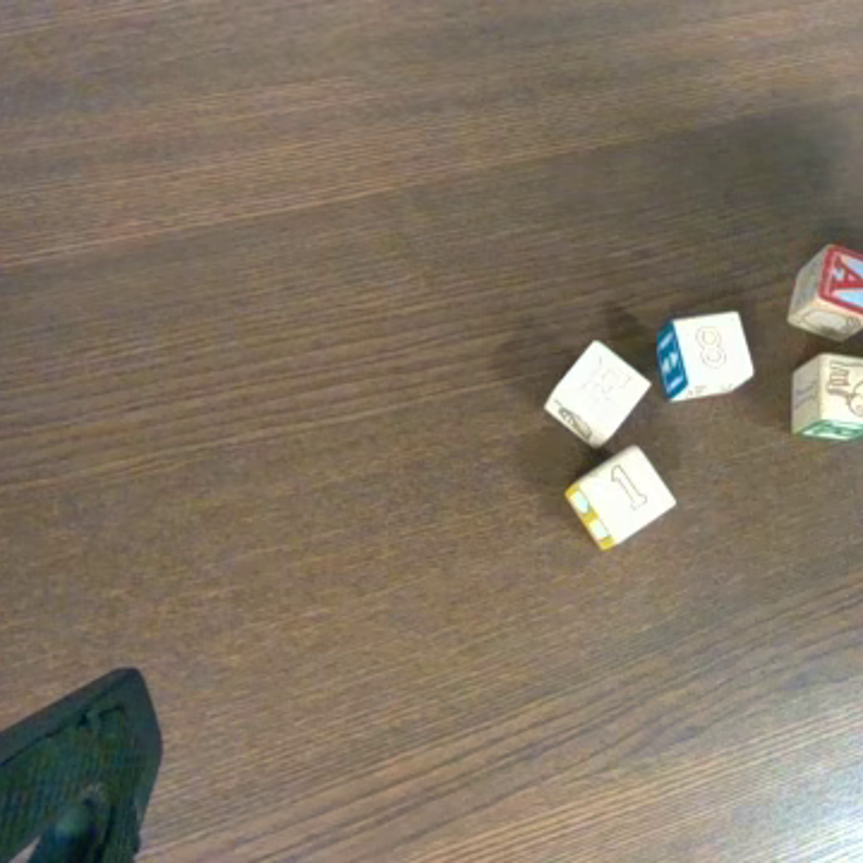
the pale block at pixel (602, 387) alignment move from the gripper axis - right 2.5cm; down 5.4cm
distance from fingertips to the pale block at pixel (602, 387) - 23.8cm
